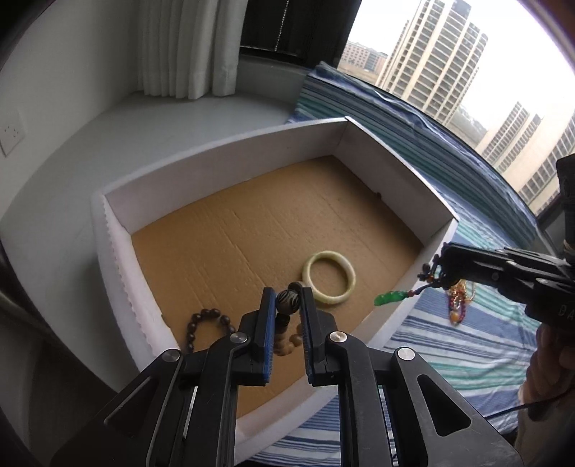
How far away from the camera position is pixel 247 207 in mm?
346

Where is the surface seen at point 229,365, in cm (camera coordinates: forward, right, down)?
(6.4, -1.9, 4.3)

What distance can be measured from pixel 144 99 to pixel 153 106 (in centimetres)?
8.9

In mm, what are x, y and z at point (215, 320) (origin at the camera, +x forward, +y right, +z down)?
(242, -84, 98)

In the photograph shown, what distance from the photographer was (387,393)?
0.197 ft

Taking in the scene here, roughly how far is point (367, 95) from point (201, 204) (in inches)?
22.22

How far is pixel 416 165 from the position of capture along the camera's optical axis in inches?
22.99

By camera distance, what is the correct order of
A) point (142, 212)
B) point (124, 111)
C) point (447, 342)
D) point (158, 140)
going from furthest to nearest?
1. point (124, 111)
2. point (158, 140)
3. point (447, 342)
4. point (142, 212)

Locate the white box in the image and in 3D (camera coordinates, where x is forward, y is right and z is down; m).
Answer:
(223, 151), at (0.286, -0.088, -0.122)

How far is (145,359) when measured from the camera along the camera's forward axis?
12.6cm

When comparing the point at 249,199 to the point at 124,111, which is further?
the point at 124,111

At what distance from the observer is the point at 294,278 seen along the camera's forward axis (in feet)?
0.981

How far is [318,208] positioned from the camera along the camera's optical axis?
1.244 feet

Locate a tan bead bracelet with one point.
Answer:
(286, 345)

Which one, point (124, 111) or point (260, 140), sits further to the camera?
point (124, 111)

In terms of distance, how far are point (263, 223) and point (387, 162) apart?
270 mm

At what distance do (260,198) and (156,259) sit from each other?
0.624 feet

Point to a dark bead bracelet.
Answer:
(201, 323)

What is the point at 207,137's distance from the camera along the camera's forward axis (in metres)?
0.438

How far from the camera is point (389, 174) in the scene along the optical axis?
39.6 centimetres
